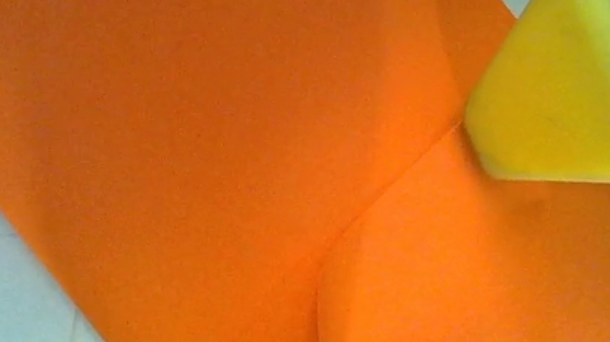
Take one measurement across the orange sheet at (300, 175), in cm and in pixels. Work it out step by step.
Real size ≈ 9.8 cm
Edge pixels: (104, 335), (504, 10)
Apparent size = √((504 - 104)² + (335 - 10)²) = 515 px
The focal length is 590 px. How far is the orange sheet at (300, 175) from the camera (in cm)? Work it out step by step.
Distance from the camera = focal length · real size / apparent size = 590 · 9.8 / 515 = 11.2 cm
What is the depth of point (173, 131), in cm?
10.0
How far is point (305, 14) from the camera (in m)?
0.110
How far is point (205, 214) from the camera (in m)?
0.099
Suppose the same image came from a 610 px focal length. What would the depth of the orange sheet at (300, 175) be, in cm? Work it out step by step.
Distance from the camera = focal length · real size / apparent size = 610 · 9.8 / 515 = 11.6 cm
